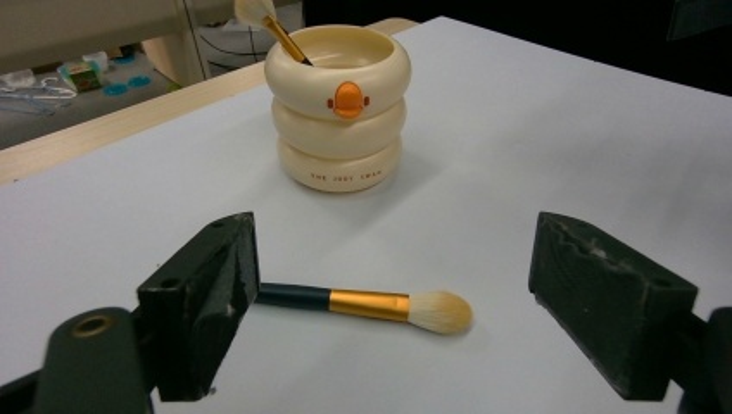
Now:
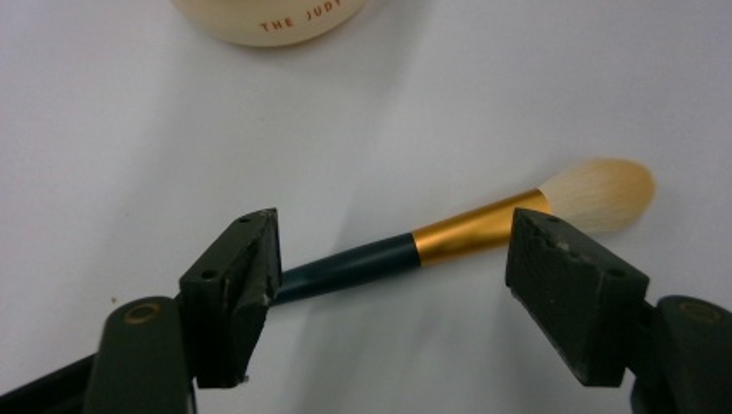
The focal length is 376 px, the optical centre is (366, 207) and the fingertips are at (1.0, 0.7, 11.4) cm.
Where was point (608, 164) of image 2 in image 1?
[446, 293]
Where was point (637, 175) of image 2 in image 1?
[461, 304]
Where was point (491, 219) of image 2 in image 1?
[376, 298]
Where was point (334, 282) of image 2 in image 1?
[277, 296]
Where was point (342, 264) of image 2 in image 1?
[286, 289]
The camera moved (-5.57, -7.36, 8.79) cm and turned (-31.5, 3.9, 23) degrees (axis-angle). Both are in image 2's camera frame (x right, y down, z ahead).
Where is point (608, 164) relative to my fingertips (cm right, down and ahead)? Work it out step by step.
In image 1: (446, 293)
Lens distortion: small
Without the rotation = (446, 293) rotated by (31.5, -3.9, -23) degrees = (408, 51)
Disparity in x = 408 - 608 = -200 px
Pixels from centre = 408 - 366 = 42 px
Depth = (focal length * move right - pixels from centre * move ahead) / disparity = (376 * (-5.57) - 42 * 8.79) / (-200) = (-2094.32 - 369.18) / (-200) = -2463.5 / (-200) = 12.3 cm
Right of the camera = (x - centre x) * depth / focal length = (608 - 366) * 12.3 / 376 = 7.9 cm
Down from the camera = (y - centre y) * depth / focal length = (164 - 207) * 12.3 / 376 = -1.4 cm
Offset = (right, down, depth) - fingertips = (7.9, -1.4, 12.3) - (1.0, 0.7, 11.4) = (6.9, -2.1, 0.9) cm
If I closed now, would that point be between the fingertips? no
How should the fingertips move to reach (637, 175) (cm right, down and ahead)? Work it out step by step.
In image 1: (461, 304)
Lens distortion: small
Without the rotation = (461, 304) rotated by (31.5, -3.9, -23) degrees = (426, 56)
Disparity in x = 426 - 637 = -211 px
Pixels from centre = 426 - 366 = 60 px
Depth = (focal length * move right - pixels from centre * move ahead) / disparity = (376 * (-5.57) - 60 * 8.79) / (-211) = (-2094.32 - 527.4) / (-211) = -2621.72 / (-211) = 12.4 cm
Right of the camera ≈ 9.1 cm
Down from the camera ≈ -1.1 cm
Offset = (right, down, depth) - fingertips = (9.1, -1.1, 12.4) - (1.0, 0.7, 11.4) = (8.1, -1.8, 1.0) cm
If I closed now, would that point be between the fingertips? no
